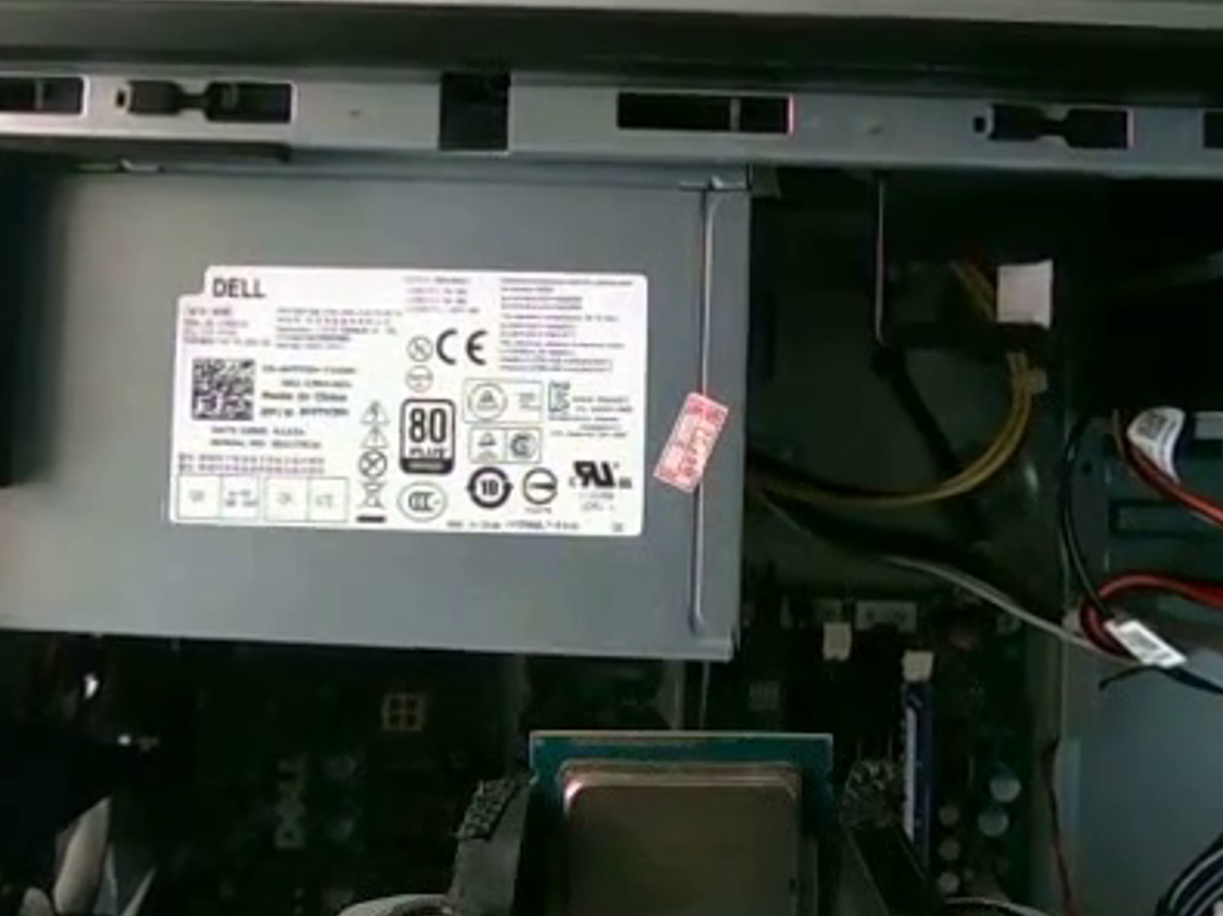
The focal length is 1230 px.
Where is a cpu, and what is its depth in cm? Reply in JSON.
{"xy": [682, 889], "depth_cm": 15.0}
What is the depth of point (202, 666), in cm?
34.0
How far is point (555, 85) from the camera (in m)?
0.193
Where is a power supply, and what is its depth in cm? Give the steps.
Position in the image: (366, 410)
Edge pixels: (17, 391), (728, 416)
Size in pixels = sqrt((728 - 17)**2 + (416 - 391)**2) = 711 px
Physical size ~ 11.7 cm
Distance from the camera = focal length * physical size / size in pixels = 1230 * 11.7 / 711 = 20.2 cm
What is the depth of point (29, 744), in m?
0.254
